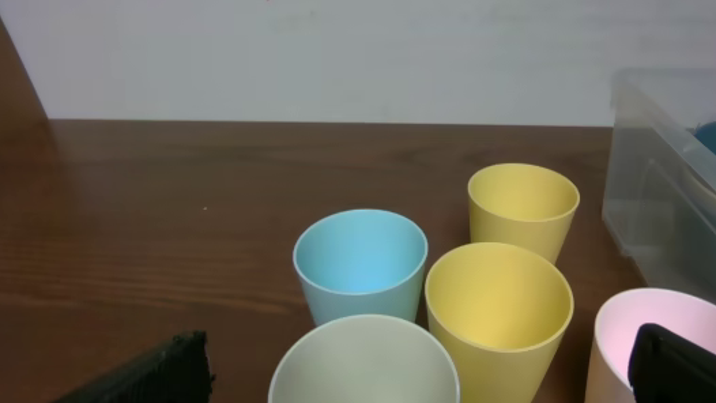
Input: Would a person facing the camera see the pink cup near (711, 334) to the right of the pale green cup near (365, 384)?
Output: No.
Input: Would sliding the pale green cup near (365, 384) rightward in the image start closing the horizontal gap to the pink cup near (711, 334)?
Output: Yes.
